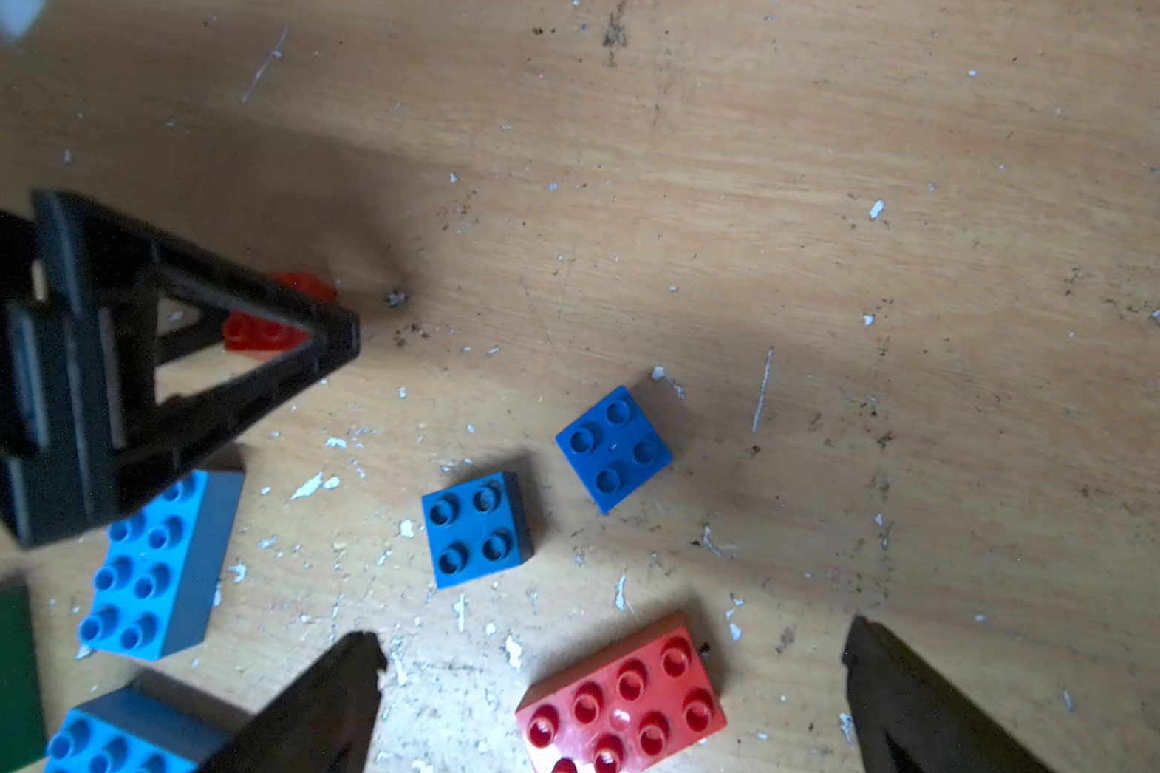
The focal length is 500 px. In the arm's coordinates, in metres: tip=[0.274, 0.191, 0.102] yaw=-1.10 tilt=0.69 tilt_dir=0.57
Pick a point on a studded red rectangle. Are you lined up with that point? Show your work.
Studded red rectangle: at (621, 713)
Spot straight below the gripper: (619, 580)
Gap right in the image: about 0.001 m
Gap up in the image: about -0.035 m
Image right, in the arm's axes = (cos(yaw), sin(yaw)) = (cos(-1.10), sin(-1.10)) = (0.454, -0.891)
Image up, in the arm's axes = (-sin(yaw), cos(yaw)) = (0.891, 0.454)
Move = gap right * image right + gap up * image up = 0.001 * (0.454, -0.891) + (-0.035) * (0.891, 0.454) = (-0.031, -0.017) m
New position = tip + move = (0.274, 0.191) + (-0.031, -0.017) = (0.243, 0.174) m
Length of the move = sqrt((-0.031)^2 + (-0.017)^2) = 0.035 m
Lined up (within 0.02 m)? 0.035 >= 0.02, so no
